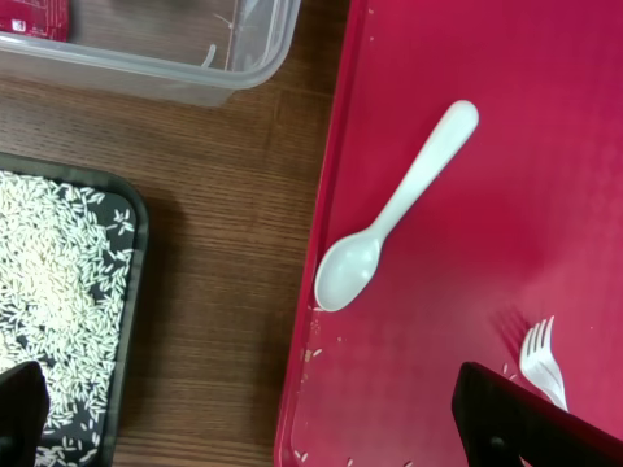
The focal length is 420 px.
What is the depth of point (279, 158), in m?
0.26
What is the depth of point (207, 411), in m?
0.26
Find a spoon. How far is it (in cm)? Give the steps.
Position in the image: (347, 270)
Opposite edges: (318, 303), (474, 108)
Apparent span = √((474 − 318)² + (303 − 108)²) = 250 px
Real span ≈ 15.8 cm
Depth = focal length × real span / apparent span = 420 × 15.8 / 250 = 26.5 cm
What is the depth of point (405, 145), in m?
0.27
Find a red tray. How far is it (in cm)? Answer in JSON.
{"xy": [528, 240], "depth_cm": 29.0}
